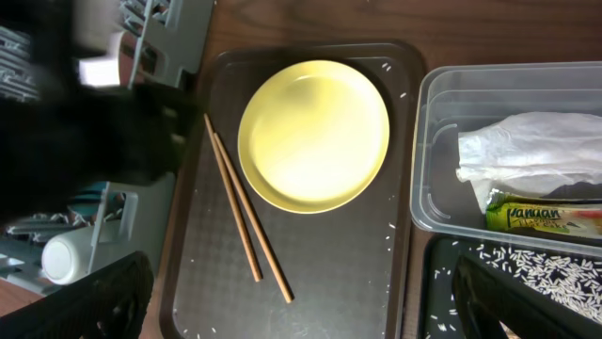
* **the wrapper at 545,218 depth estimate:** 262 mm
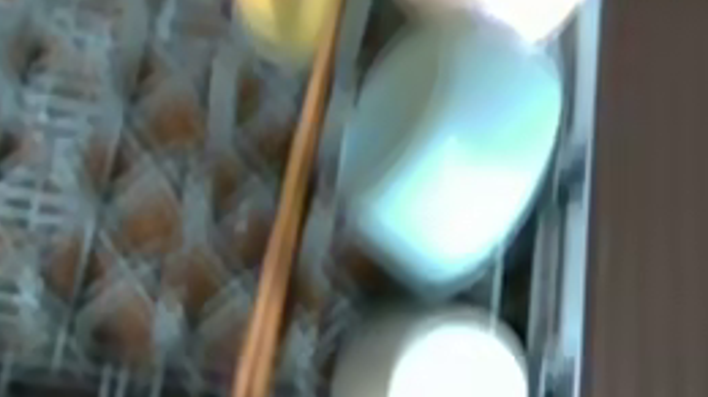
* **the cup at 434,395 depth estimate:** 343 mm
